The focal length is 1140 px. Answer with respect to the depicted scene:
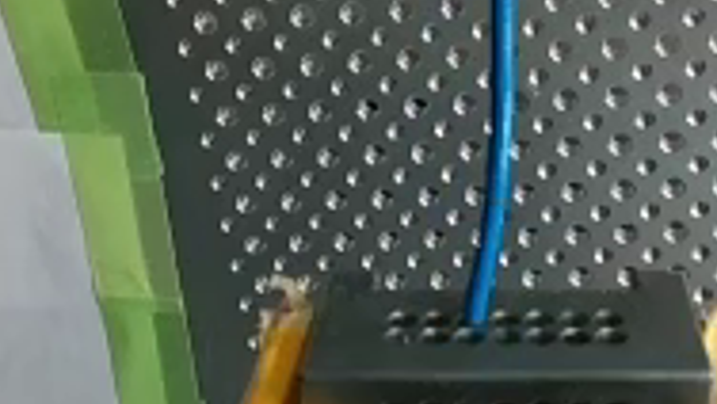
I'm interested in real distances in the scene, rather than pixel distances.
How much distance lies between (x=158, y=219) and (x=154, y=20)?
0.091m

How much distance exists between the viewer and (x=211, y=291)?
0.523m

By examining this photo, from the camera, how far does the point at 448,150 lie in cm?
46.4

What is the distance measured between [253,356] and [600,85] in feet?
0.683

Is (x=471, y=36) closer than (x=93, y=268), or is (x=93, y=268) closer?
(x=471, y=36)

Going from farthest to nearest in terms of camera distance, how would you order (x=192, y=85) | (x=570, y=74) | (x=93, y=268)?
1. (x=93, y=268)
2. (x=192, y=85)
3. (x=570, y=74)

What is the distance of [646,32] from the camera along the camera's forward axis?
0.422 m

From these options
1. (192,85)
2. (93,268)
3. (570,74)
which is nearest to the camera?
(570,74)

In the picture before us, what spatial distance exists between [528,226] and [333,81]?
10.0 centimetres

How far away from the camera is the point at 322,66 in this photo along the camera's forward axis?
1.515 ft

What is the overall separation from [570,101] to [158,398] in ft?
0.817

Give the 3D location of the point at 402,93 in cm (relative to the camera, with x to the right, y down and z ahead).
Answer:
(1.7, -4.3, 45.7)

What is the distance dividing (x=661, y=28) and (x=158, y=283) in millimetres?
251

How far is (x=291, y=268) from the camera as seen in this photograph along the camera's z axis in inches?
20.00

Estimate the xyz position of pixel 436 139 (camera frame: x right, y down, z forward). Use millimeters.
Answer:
(32, -25, 463)

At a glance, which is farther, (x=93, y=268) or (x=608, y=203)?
(x=93, y=268)

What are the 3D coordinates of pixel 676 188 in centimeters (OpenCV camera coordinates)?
(12.8, -0.5, 45.2)

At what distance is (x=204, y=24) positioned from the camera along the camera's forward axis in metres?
0.467

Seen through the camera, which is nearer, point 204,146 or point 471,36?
point 471,36

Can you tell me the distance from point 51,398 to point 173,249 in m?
0.118

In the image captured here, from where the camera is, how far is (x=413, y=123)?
462mm

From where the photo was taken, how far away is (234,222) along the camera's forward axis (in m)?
0.503

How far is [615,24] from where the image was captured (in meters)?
0.424
